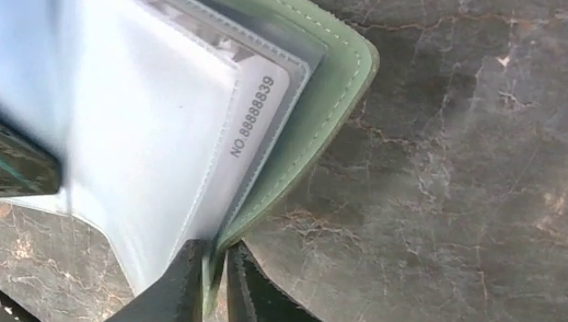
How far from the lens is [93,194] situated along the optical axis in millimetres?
145

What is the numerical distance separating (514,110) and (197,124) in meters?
0.097

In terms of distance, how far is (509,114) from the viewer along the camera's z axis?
15.3cm

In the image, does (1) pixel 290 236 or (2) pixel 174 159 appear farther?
(1) pixel 290 236

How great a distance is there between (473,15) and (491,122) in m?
0.033

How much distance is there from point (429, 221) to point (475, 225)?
1.4 centimetres

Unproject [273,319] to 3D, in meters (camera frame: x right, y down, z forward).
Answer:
(-0.002, 0.029, 0.084)

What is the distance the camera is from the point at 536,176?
152mm

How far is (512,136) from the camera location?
15.3cm

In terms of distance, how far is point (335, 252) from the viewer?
177mm

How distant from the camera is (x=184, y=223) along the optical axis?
0.133m

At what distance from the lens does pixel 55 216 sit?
23.6cm

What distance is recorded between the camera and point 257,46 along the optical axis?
109 millimetres

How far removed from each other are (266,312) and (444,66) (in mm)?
107

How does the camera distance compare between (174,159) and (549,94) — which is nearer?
(174,159)

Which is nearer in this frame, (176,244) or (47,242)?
(176,244)

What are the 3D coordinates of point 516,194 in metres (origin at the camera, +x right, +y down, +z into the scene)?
(0.070, 0.011, 0.154)

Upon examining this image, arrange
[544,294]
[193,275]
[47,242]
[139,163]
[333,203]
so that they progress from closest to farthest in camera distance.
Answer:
1. [193,275]
2. [139,163]
3. [544,294]
4. [333,203]
5. [47,242]

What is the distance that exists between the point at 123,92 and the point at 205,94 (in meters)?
0.026

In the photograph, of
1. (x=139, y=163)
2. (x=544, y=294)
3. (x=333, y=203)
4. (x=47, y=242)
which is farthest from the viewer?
(x=47, y=242)

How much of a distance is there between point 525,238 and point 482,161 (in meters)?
0.027

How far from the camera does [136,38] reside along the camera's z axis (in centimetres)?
11.5

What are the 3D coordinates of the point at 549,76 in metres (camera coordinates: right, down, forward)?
(0.076, -0.024, 0.149)
